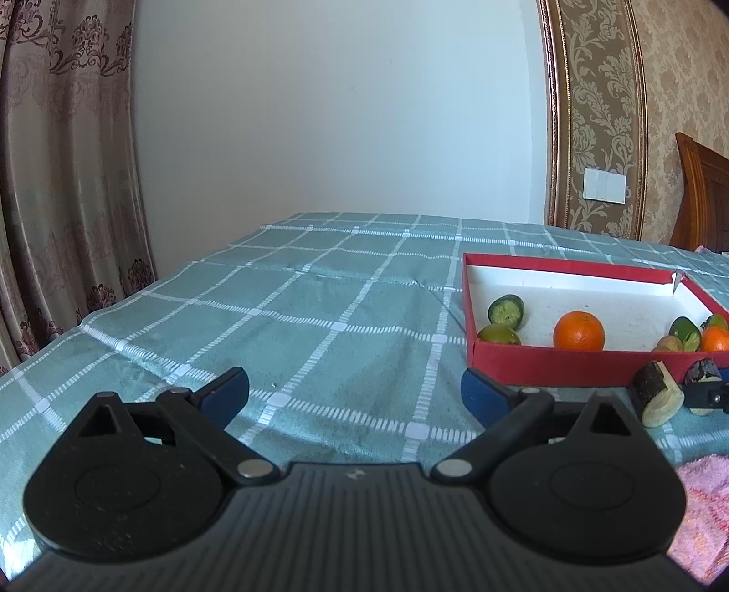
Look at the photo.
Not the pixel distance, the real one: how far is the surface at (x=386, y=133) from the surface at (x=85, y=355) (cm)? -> 83.3
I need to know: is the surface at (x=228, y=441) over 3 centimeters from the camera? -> Yes
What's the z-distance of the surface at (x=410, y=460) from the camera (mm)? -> 161
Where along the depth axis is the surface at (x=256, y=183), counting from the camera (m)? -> 0.901
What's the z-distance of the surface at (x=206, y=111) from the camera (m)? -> 0.818
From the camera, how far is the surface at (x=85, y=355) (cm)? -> 24.1
